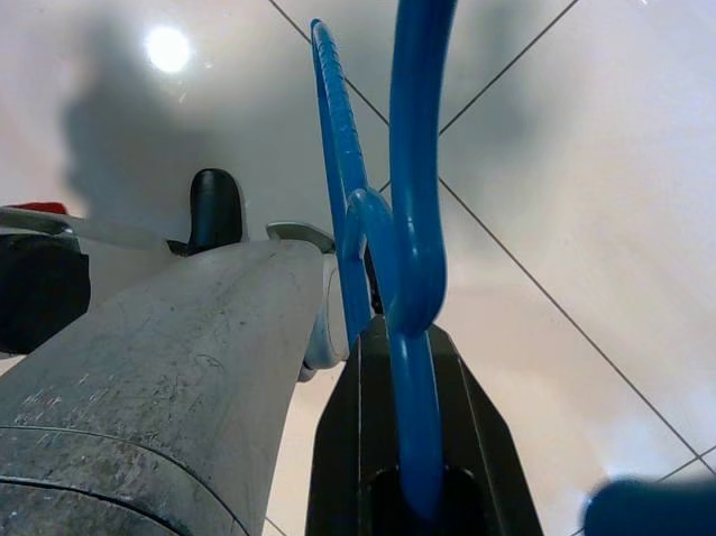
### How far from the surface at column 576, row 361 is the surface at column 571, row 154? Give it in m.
approximately 0.289 metres

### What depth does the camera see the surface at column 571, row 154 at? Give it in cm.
approximately 56.1 centimetres

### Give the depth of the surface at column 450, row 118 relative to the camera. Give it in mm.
approximately 566 millimetres

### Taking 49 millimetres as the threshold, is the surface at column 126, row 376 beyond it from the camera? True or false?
true

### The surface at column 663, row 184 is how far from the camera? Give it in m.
approximately 0.557 metres

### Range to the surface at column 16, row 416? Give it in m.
approximately 0.102 metres

